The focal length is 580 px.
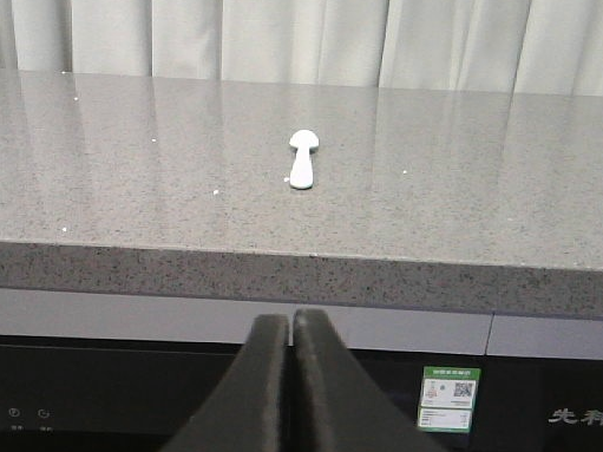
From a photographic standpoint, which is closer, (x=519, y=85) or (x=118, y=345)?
(x=118, y=345)

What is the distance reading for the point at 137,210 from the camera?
478 millimetres

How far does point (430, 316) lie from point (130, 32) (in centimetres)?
76.0

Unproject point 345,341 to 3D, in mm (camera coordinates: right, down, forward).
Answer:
(34, 90, 466)

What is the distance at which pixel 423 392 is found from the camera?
1.596 ft

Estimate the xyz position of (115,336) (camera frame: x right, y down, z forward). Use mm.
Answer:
(-146, 87, 464)

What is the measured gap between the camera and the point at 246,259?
0.424 metres

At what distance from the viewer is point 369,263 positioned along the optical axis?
0.425 metres

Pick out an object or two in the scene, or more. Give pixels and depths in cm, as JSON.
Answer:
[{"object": "spoon", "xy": [300, 158], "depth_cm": 59.4}]

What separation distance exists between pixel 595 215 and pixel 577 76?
58.8 centimetres

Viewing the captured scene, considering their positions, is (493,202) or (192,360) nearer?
(192,360)

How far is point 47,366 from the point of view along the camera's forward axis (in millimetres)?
475

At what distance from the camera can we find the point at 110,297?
44.7 centimetres

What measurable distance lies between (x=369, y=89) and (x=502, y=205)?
0.506m

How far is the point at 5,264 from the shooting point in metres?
0.430

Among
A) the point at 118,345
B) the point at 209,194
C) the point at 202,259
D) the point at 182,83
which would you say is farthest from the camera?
the point at 182,83

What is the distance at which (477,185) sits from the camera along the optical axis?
1.871 ft

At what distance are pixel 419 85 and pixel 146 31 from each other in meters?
0.470
